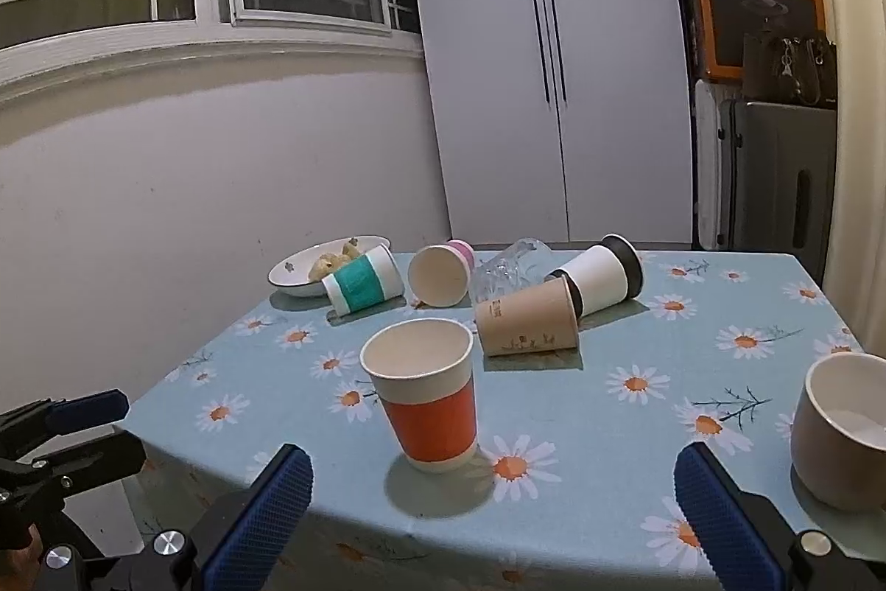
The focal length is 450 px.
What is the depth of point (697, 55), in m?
1.22
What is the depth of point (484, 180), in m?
1.78
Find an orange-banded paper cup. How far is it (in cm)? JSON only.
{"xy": [423, 343], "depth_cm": 31.3}
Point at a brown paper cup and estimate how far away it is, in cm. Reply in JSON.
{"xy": [530, 319], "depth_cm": 39.8}
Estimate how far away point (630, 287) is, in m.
0.47
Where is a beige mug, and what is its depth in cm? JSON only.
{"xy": [865, 419], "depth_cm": 23.4}
